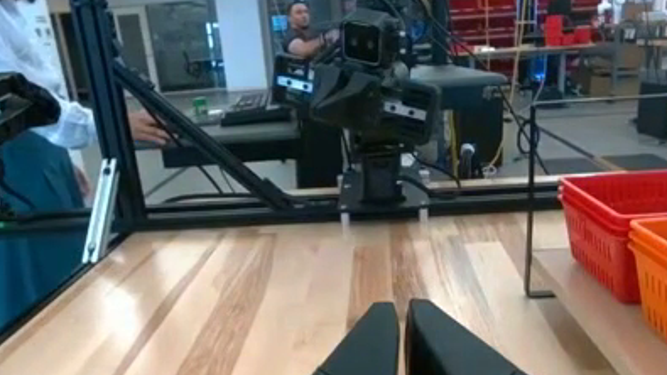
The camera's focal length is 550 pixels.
Would you say the point at (228, 291) lies more than 0.3 metres from where the camera is?
A. Yes B. No
-> A.
Would you say the point at (75, 362) lies more than 0.88 metres from where the camera is?
A. Yes B. No
-> B.
Would you say the point at (553, 372) lies more than 0.2 metres from where the camera is?
A. Yes B. No
-> A.
Would you say the point at (179, 195) lies more than 0.4 metres from where the camera is?
A. No B. Yes
-> B.
